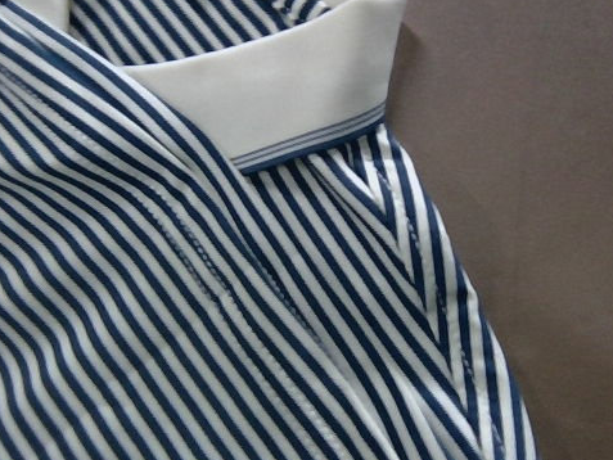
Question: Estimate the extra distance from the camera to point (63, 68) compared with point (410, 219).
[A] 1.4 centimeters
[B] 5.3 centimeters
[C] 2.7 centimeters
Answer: C

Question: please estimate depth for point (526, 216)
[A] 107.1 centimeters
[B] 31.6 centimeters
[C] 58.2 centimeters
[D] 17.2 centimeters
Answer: D

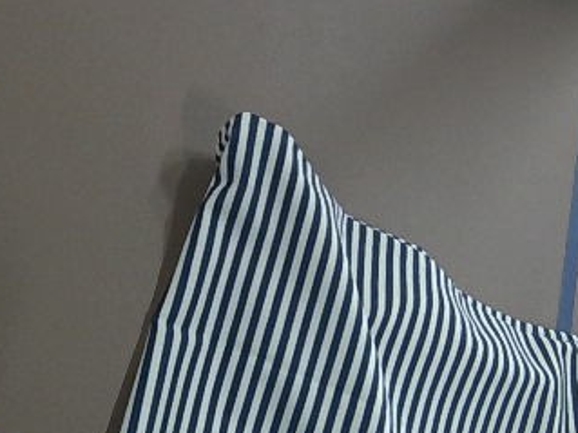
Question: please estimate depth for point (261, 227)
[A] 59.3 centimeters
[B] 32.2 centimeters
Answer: B

